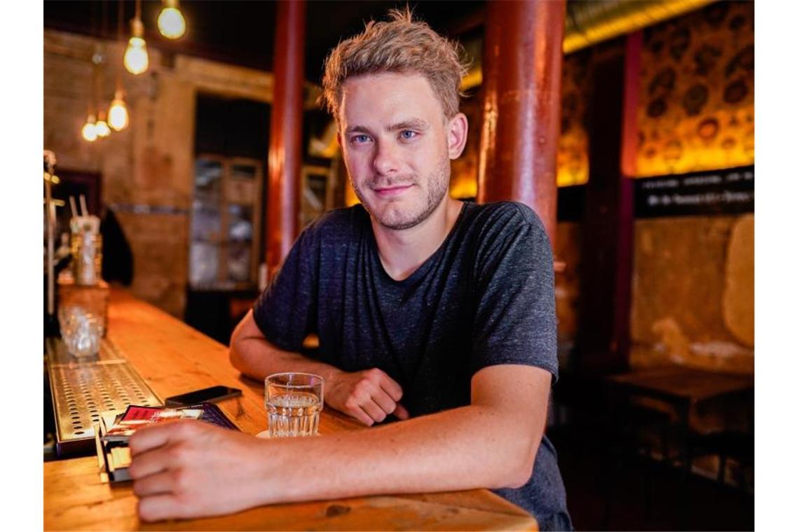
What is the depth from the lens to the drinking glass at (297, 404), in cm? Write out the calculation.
Edge pixels: (294, 372), (294, 437)
Real size parallel to the image plane: about 12.3 cm
Apparent size = 437 - 372 = 65 px
Focal length: about 550 px
Depth = focal length * real size / apparent size = 550 * 12.3 / 65 = 104.1 cm
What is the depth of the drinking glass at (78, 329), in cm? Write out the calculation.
Edge pixels: (79, 306), (79, 360)
Real size parallel to the image plane: about 18.4 cm
Apparent size = 360 - 306 = 54 px
Depth = focal length * real size / apparent size = 550 * 18.4 / 54 = 187.4 cm
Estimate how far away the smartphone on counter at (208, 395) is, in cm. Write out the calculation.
Edge pixels: (164, 404), (241, 389)
Real size parallel to the image plane: about 18.4 cm
Apparent size = sqrt((241 - 164)^2 + (404 - 389)^2) = 78 px
Depth = focal length * real size / apparent size = 550 * 18.4 / 78 = 129.7 cm
